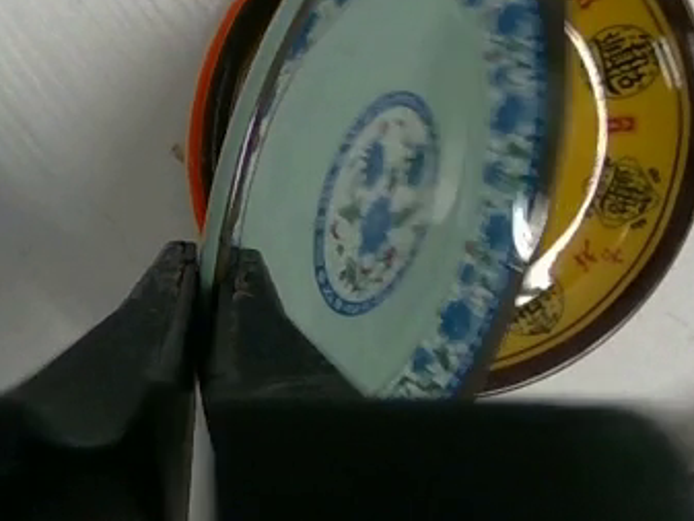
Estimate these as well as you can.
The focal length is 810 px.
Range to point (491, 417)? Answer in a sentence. It's about 0.036m away.
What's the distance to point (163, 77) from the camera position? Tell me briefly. 0.228m.
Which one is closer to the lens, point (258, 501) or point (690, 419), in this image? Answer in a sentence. Point (258, 501) is closer.
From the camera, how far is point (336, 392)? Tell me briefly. Maybe 0.083m.
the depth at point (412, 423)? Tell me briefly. Close to 0.035m.
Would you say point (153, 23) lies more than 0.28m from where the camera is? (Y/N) N
